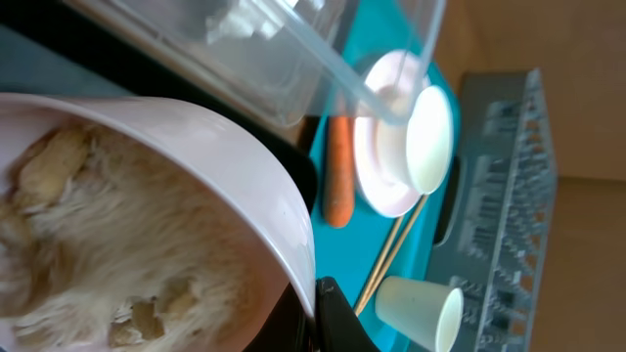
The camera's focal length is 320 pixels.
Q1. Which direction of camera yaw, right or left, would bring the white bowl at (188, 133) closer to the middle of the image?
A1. Left.

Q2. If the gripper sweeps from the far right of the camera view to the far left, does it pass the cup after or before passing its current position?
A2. Before.

